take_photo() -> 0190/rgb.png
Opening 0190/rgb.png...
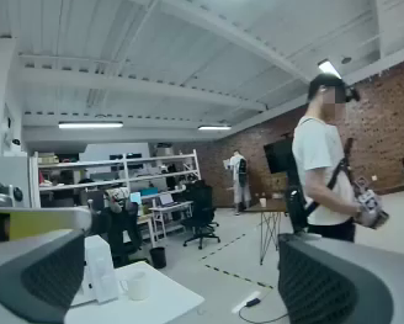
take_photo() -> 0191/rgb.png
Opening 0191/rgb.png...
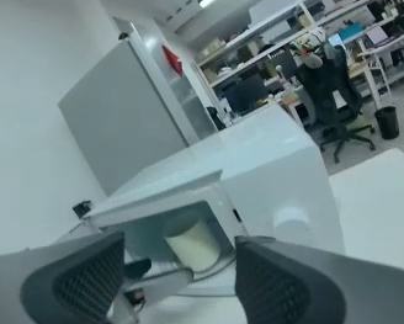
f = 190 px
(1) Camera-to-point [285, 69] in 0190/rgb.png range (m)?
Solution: Maybe 2.83 metres.
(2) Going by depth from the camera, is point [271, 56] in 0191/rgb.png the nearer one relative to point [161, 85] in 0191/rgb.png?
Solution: No.
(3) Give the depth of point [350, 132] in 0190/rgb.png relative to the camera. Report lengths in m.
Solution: Estimated at 3.63 metres.
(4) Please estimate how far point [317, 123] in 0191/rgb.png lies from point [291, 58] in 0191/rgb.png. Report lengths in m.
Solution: About 1.03 metres.
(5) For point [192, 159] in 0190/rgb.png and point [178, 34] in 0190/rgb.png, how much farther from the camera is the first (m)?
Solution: 3.30 metres, approximately.
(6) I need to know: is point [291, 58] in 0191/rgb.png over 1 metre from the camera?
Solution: Yes.
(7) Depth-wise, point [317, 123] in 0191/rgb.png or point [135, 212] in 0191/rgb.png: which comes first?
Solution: Point [135, 212] in 0191/rgb.png, I think.
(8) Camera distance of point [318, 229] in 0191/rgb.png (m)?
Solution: 0.18 metres or so.
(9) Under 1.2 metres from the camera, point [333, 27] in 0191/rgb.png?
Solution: No.
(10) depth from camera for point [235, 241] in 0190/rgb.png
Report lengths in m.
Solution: I'd estimate 3.18 metres.
